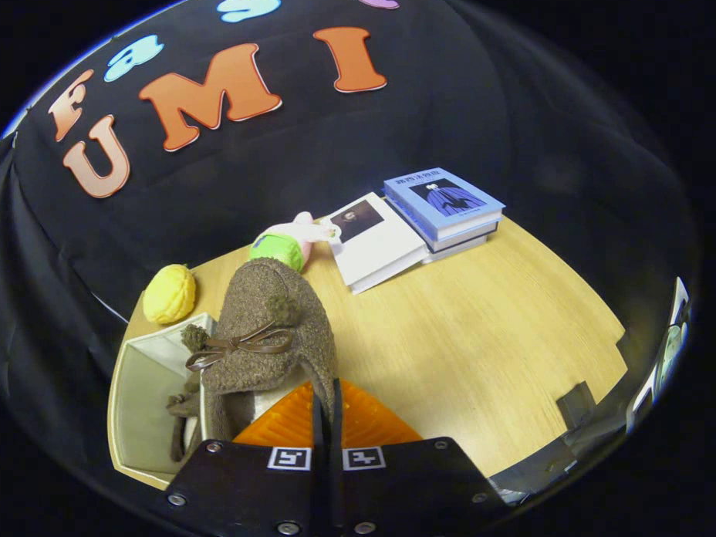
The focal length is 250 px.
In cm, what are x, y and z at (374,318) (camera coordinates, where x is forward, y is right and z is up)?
(43.1, 3.0, -9.9)

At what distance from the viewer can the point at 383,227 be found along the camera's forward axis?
0.530m

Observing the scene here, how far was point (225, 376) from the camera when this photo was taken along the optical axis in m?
0.117

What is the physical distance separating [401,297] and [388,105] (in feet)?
2.097

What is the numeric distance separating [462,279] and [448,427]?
1.003ft

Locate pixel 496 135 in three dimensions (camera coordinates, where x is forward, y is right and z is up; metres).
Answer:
(0.722, 0.542, 0.575)

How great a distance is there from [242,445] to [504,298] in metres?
0.451

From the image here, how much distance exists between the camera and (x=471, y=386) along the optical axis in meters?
0.285

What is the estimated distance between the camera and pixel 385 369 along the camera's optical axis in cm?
34.3

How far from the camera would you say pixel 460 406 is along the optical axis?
10.45 inches

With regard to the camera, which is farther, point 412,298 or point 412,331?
point 412,298

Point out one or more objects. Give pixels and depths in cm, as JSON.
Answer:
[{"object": "yellow round toy", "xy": [169, 293], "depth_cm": 48.0}, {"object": "brown woolly shoe", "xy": [268, 336], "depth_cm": 13.4}, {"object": "white book", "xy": [378, 248], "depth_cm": 49.2}, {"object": "open pale storage box", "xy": [140, 389], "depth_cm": 23.6}, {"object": "wooden table", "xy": [491, 351], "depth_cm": 32.1}]

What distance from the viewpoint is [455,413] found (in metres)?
0.258

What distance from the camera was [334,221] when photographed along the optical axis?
63.1 centimetres

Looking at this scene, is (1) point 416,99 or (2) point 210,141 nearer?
(2) point 210,141

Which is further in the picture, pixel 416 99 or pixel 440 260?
pixel 416 99

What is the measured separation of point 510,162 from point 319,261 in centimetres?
89.3

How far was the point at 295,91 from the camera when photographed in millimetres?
513
